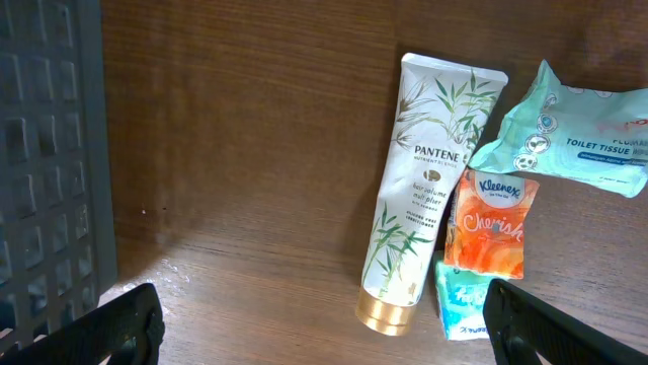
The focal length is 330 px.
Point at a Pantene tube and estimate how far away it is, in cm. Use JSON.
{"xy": [449, 92], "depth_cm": 23.4}
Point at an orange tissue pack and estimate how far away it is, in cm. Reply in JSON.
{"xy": [493, 197], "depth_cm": 23.9}
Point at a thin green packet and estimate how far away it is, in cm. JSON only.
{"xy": [572, 136], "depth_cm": 21.0}
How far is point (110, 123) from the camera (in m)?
0.297
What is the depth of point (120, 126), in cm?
29.6
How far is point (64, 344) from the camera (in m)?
0.062
